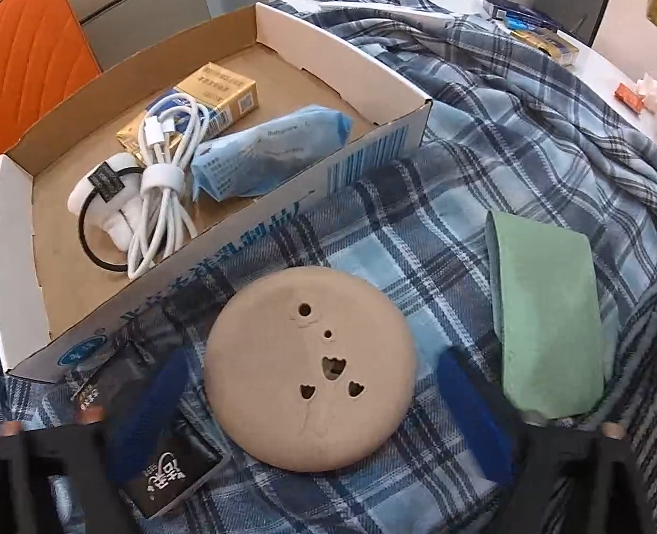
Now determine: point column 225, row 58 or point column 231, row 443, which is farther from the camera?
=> Point column 225, row 58
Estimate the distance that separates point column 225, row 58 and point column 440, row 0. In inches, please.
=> 11.5 inches
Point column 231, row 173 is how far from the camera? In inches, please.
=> 5.4 inches
